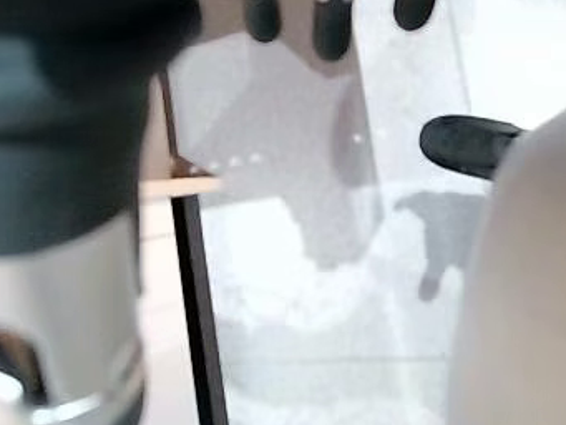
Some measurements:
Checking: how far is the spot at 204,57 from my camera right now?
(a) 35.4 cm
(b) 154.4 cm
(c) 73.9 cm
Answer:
c
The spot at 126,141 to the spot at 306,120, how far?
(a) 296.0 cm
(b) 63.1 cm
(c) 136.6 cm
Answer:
b
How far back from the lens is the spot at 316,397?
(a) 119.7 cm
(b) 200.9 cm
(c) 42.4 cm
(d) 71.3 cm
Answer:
d
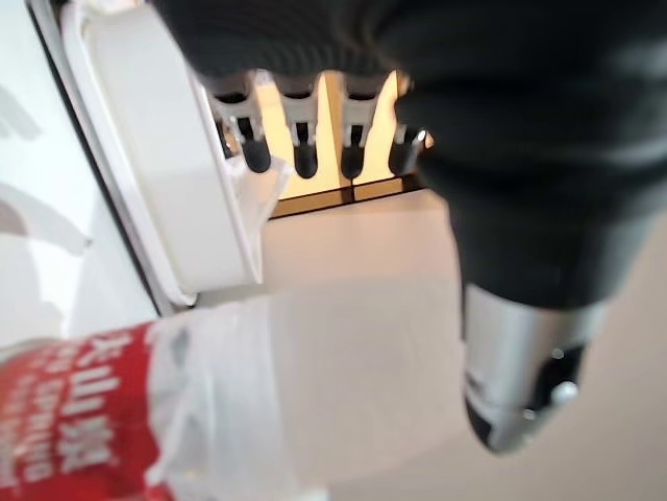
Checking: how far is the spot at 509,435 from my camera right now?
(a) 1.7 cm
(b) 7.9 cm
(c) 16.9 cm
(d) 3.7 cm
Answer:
b
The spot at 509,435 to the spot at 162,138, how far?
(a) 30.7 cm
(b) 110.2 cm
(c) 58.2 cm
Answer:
a
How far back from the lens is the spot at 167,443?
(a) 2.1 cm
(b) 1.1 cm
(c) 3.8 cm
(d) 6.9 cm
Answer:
d
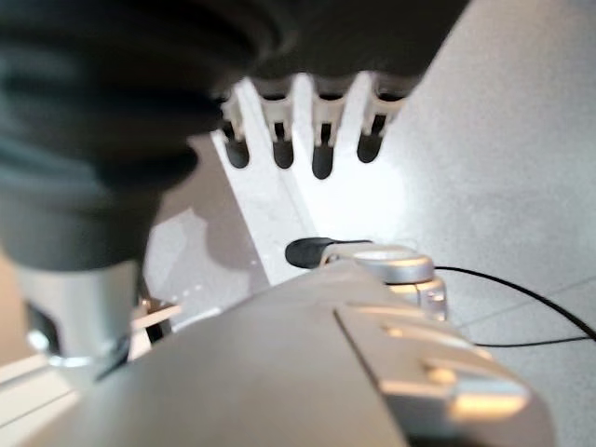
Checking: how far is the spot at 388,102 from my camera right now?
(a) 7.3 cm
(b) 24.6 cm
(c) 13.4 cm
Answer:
c
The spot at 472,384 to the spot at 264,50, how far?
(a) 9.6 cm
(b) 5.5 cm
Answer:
a
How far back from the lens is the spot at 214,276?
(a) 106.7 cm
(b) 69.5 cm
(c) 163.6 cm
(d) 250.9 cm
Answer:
b
